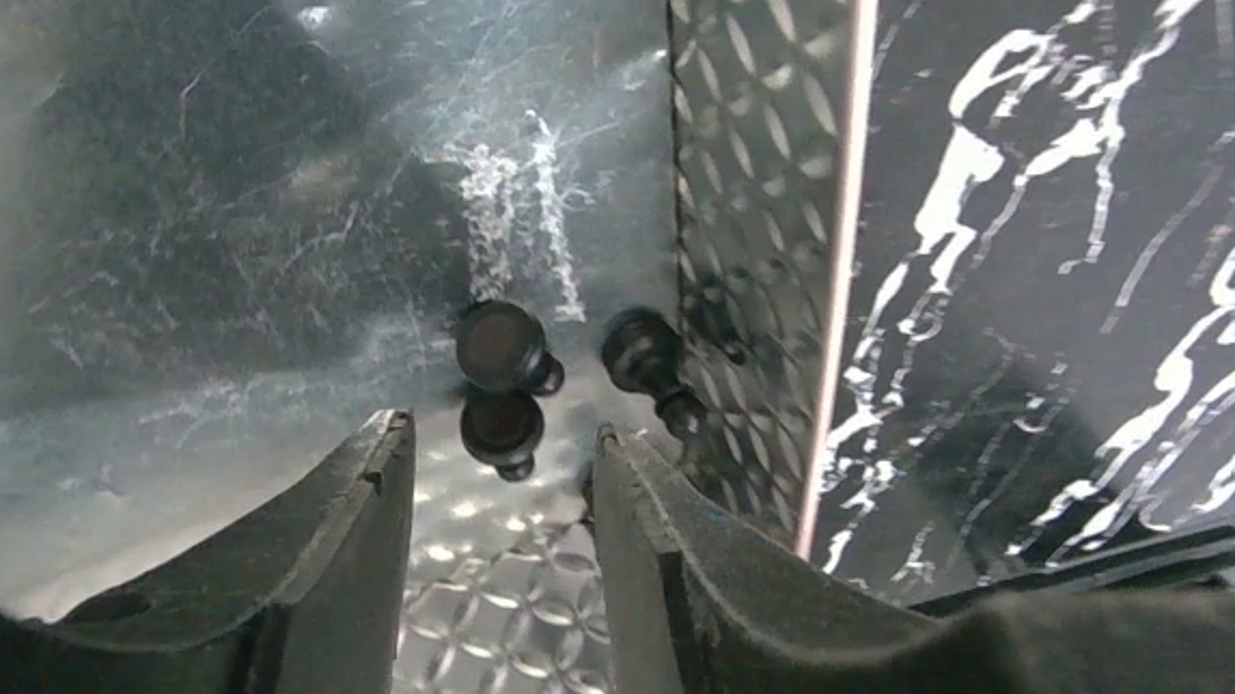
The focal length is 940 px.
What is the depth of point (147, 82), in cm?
12.0
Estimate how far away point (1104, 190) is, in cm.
22.1
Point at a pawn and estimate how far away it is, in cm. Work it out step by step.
Position in the image: (503, 429)
Endpoints: (462, 437), (542, 437)
Span in the image = 542 - 462 = 80 px
Real span ≈ 1.5 cm
Distance = focal length · real span / span in the image = 940 · 1.5 / 80 = 17.6 cm
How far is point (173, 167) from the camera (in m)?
0.13
